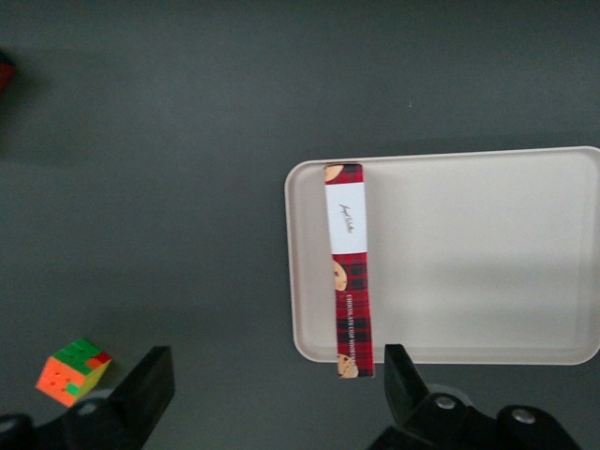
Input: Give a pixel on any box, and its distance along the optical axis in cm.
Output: <348, 269>, 38 cm
